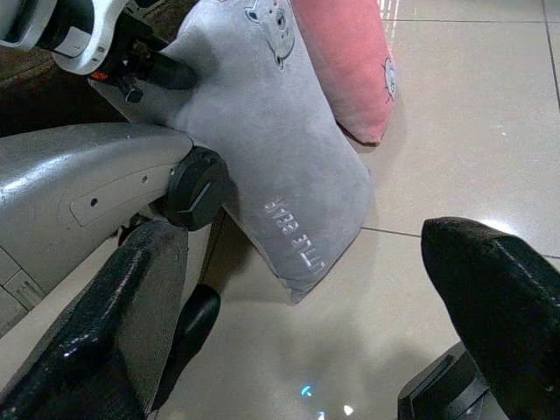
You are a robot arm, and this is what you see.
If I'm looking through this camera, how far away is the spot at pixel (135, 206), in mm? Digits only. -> 294
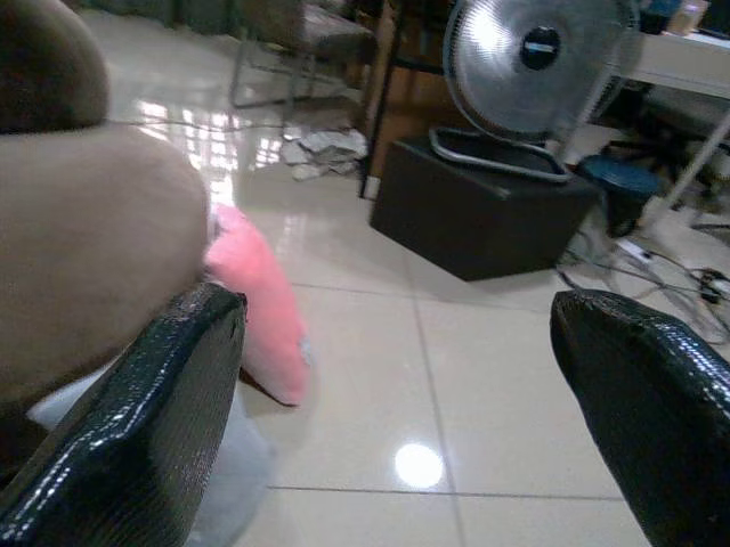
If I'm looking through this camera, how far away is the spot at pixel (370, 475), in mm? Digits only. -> 834
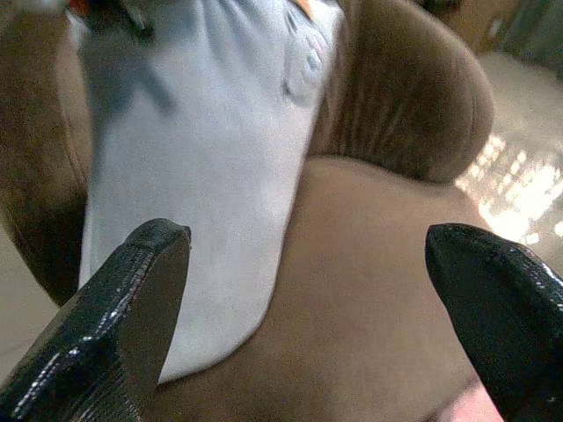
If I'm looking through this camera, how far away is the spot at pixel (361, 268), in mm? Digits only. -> 528
